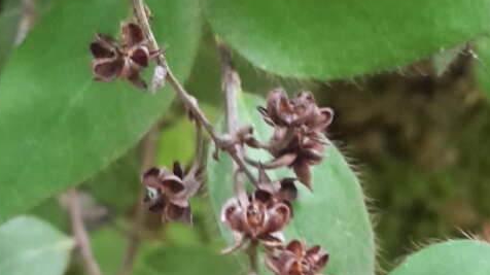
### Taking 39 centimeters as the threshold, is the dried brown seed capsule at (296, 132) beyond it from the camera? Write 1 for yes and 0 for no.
0

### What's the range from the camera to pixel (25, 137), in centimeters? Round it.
Around 19 centimeters

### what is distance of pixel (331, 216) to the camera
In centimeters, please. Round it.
Around 19 centimeters

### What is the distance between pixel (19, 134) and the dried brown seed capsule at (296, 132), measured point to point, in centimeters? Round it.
Around 4 centimeters

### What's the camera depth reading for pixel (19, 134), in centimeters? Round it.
Around 19 centimeters

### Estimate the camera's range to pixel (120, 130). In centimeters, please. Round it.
Around 19 centimeters

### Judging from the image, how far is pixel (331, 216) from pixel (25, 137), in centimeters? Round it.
Around 4 centimeters

